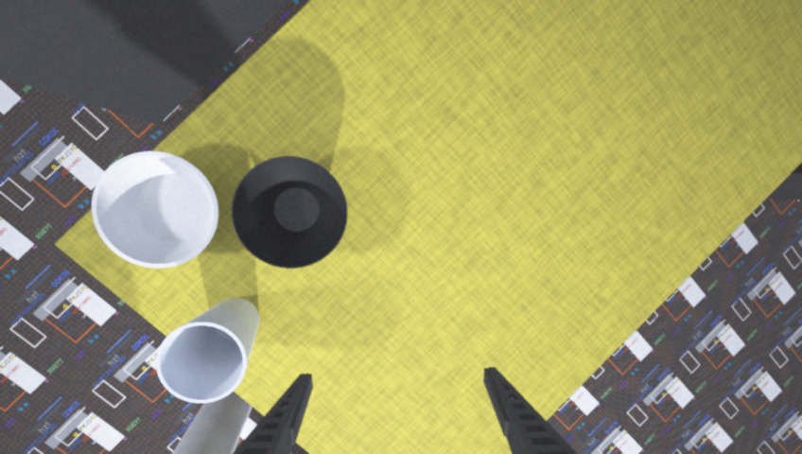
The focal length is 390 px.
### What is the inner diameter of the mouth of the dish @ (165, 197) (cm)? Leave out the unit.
11

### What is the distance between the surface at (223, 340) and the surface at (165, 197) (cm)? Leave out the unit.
18

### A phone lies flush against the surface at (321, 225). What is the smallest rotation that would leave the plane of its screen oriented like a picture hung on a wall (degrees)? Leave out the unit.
34

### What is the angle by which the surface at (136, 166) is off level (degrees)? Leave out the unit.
68

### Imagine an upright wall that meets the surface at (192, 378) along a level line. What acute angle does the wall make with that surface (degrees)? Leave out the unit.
6

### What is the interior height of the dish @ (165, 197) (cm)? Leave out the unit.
4

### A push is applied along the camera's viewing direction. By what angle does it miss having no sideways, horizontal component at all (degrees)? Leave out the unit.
11

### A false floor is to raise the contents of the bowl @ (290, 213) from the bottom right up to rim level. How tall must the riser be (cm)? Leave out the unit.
5

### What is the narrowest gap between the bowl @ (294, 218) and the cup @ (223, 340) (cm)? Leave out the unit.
6

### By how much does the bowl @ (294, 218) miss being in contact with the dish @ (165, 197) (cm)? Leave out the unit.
2

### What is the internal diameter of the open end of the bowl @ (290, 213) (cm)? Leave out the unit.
12

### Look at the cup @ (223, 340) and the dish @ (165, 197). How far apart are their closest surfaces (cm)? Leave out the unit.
6

